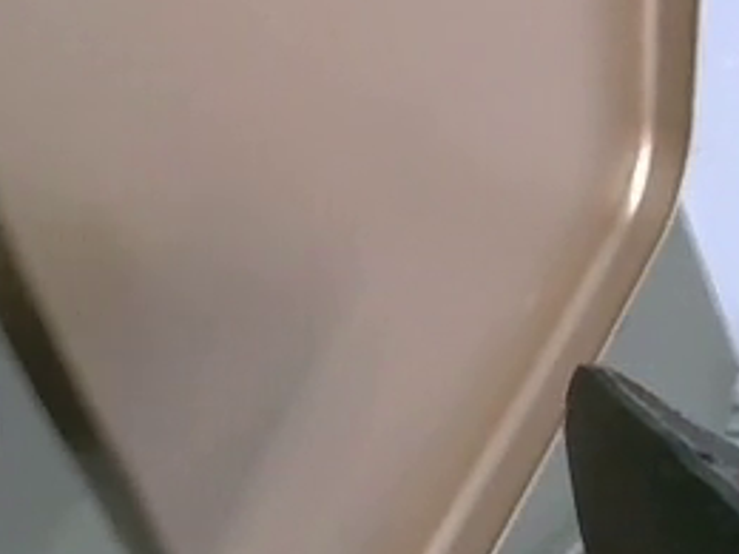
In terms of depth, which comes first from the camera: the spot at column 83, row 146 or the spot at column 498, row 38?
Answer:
the spot at column 83, row 146
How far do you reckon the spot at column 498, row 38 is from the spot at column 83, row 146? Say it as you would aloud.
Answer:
ten centimetres
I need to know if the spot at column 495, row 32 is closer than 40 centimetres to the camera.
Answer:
yes
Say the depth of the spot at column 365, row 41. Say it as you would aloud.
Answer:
sixteen centimetres
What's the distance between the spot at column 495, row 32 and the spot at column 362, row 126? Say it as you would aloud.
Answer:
four centimetres
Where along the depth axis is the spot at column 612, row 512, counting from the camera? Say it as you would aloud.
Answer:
thirteen centimetres
